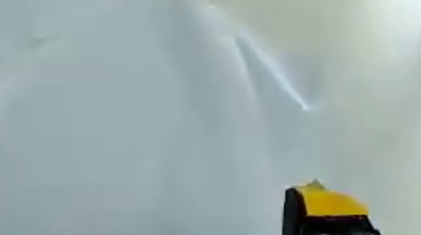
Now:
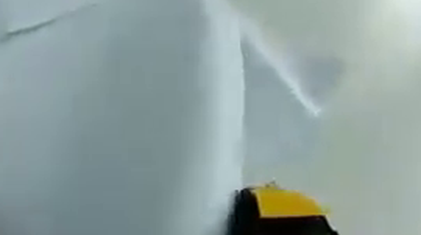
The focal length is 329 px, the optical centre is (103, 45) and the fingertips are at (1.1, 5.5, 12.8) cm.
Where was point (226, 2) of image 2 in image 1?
[227, 13]
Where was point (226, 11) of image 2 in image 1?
[227, 22]
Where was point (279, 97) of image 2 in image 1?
[275, 104]
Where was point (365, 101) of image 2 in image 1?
[351, 111]
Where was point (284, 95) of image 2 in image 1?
[280, 103]
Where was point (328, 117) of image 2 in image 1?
[314, 127]
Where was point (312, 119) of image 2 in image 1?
[302, 127]
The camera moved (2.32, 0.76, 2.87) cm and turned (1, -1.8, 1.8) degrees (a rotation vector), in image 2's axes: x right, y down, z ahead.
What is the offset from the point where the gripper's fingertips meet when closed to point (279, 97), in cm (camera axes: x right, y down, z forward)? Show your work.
In image 1: (275, 104)
Lens distortion: too large to triangulate
Estimated depth ≈ 16.1 cm
Right of the camera ≈ 9.7 cm
Down from the camera ≈ 2.9 cm
From the fingertips = (right, down, depth) - fingertips = (9.7, 2.9, 16.1) - (1.1, 5.5, 12.8) = (8.6, -2.6, 3.3) cm
If I closed now, would that point be between the fingertips? no
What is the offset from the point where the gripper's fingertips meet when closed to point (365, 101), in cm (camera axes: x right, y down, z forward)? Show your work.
In image 1: (351, 111)
Lens distortion: too large to triangulate
Estimated depth ≈ 15.3 cm
Right of the camera ≈ 16.2 cm
Down from the camera ≈ 3.5 cm
From the fingertips = (right, down, depth) - fingertips = (16.2, 3.5, 15.3) - (1.1, 5.5, 12.8) = (15.1, -2.0, 2.5) cm
If I closed now, would that point be between the fingertips? no
